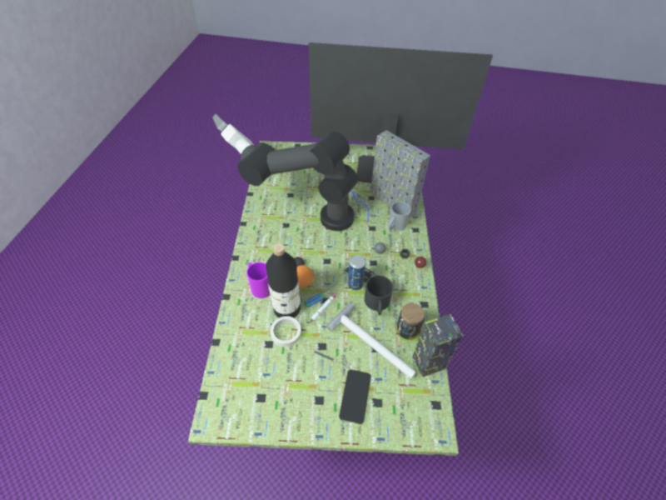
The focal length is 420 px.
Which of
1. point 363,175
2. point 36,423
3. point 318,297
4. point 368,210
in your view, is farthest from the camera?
point 36,423

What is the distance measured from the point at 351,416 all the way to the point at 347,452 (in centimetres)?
94.1

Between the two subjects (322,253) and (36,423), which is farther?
(36,423)

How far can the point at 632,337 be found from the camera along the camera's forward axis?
91.69 inches

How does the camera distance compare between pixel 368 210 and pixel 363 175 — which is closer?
pixel 368 210

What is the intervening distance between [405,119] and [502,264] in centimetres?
145.3

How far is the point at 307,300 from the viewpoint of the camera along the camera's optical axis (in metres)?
1.347

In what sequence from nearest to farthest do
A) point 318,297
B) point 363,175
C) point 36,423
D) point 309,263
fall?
point 318,297 → point 309,263 → point 363,175 → point 36,423

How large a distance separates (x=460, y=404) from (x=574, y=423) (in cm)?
54.8

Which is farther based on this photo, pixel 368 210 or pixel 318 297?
pixel 368 210

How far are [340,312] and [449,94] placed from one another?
2.832 feet

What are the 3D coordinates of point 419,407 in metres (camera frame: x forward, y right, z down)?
(1.159, 0.240, 0.439)

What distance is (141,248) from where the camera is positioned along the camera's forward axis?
2.682 metres

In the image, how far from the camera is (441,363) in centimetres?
117.7

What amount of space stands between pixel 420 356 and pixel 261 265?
568 millimetres

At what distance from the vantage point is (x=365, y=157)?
1.823 metres

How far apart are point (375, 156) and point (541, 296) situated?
1578mm

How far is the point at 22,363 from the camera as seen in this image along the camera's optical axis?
218.7 cm

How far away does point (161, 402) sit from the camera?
207.2 cm

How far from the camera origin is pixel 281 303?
4.099 feet

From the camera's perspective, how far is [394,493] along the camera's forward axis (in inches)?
72.25

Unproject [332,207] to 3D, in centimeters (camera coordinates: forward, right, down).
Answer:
(150.7, -0.2, -15.5)

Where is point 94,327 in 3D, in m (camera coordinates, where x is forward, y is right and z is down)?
(2.326, -1.331, 0.430)
